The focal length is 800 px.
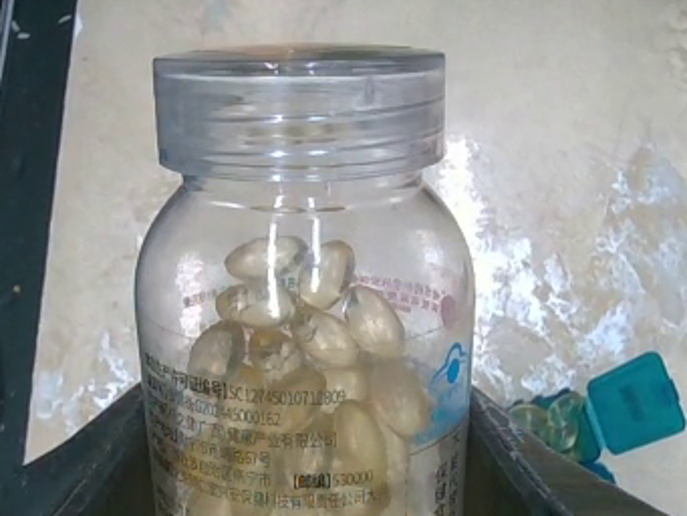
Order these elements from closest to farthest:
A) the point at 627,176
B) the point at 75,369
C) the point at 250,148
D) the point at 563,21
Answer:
the point at 250,148 < the point at 75,369 < the point at 627,176 < the point at 563,21

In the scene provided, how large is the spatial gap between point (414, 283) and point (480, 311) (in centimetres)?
23.3

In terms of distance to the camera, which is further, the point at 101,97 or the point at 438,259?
the point at 101,97

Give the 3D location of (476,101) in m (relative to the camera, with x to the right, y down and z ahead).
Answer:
(0.060, -0.071, 0.369)

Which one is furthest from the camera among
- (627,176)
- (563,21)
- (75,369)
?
(563,21)

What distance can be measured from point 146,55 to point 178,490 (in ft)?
1.017

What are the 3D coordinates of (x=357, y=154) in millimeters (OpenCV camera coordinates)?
(2, -13, 98)

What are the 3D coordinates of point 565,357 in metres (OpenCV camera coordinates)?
(0.090, 0.041, 0.323)

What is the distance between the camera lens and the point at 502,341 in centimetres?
32.6

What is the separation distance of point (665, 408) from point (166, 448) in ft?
0.658

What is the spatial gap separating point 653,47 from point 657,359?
18.0 cm

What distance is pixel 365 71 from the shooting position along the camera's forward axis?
0.096 meters

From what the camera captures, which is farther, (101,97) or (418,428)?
(101,97)

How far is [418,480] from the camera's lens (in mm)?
109

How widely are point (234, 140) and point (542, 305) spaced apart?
0.256 meters

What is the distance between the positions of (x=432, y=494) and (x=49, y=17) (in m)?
0.357

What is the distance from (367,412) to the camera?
0.335ft

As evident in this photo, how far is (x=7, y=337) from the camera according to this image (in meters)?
0.331

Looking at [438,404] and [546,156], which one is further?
[546,156]

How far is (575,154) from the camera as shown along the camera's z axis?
0.358 meters

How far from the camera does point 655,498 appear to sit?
0.301 m

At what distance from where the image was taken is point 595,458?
11.36 inches

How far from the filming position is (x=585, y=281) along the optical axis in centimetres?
33.5
